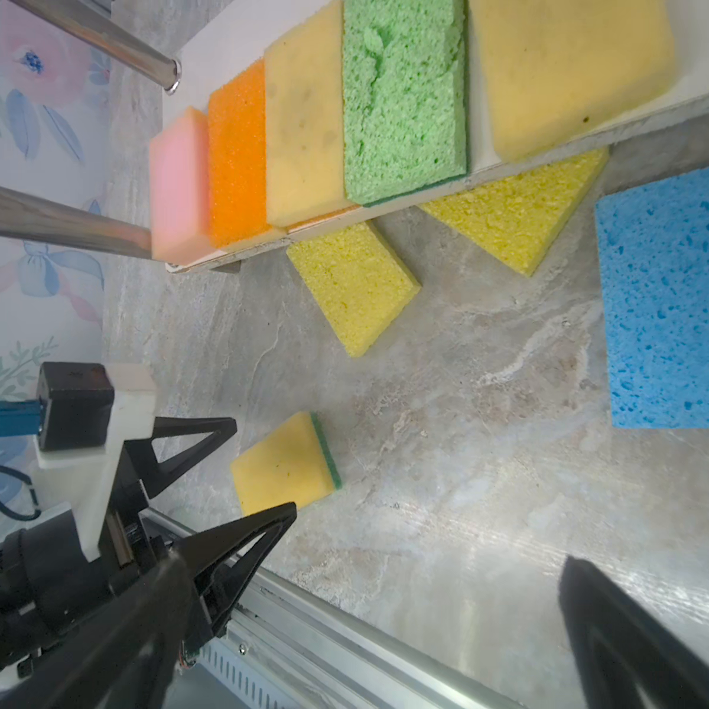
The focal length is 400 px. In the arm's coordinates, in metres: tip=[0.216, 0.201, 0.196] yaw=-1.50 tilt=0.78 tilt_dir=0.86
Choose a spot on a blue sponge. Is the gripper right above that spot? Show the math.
Blue sponge: at (697, 289)
Spot straight below the gripper: (555, 458)
Offset right in the image ≈ 0.070 m
Offset up in the image ≈ 0.089 m
Image right, in the arm's axes = (cos(yaw), sin(yaw)) = (cos(-1.50), sin(-1.50)) = (0.071, -0.997)
Image up, in the arm's axes = (-sin(yaw), cos(yaw)) = (0.997, 0.071)
Move = offset right × image right + offset up × image up = 0.070 × (0.071, -0.997) + 0.089 × (0.997, 0.071) = (0.094, -0.063) m
Target = tip + move = (0.216, 0.201) + (0.094, -0.063) = (0.310, 0.138) m
Distance to move = √(0.094² + (-0.063)²) = 0.113 m
Lined up (within 0.02 m)? 0.113 ≥ 0.02, so no
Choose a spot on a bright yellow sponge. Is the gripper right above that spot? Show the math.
Bright yellow sponge: at (288, 471)
Spot straight below the gripper: (555, 458)
Offset right in the image ≈ -0.218 m
Offset up in the image ≈ -0.032 m
Image right, in the arm's axes = (cos(yaw), sin(yaw)) = (cos(-1.50), sin(-1.50)) = (0.071, -0.997)
Image up, in the arm's axes = (-sin(yaw), cos(yaw)) = (0.997, 0.071)
Move = offset right × image right + offset up × image up = -0.218 × (0.071, -0.997) + (-0.032) × (0.997, 0.071) = (-0.047, 0.215) m
Target = tip + move = (0.216, 0.201) + (-0.047, 0.215) = (0.169, 0.416) m
Distance to move = √((-0.047)² + 0.215²) = 0.220 m
Lined up (within 0.02 m)? 0.220 ≥ 0.02, so no
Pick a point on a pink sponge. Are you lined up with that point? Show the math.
Pink sponge: at (177, 151)
Spot straight below the gripper: (555, 458)
Offset right in the image ≈ -0.266 m
Offset up in the image ≈ 0.218 m
Image right, in the arm's axes = (cos(yaw), sin(yaw)) = (cos(-1.50), sin(-1.50)) = (0.071, -0.997)
Image up, in the arm's axes = (-sin(yaw), cos(yaw)) = (0.997, 0.071)
Move = offset right × image right + offset up × image up = -0.266 × (0.071, -0.997) + 0.218 × (0.997, 0.071) = (0.198, 0.281) m
Target = tip + move = (0.216, 0.201) + (0.198, 0.281) = (0.414, 0.482) m
Distance to move = √(0.198² + 0.281²) = 0.344 m
Lined up (within 0.02 m)? 0.344 ≥ 0.02, so no
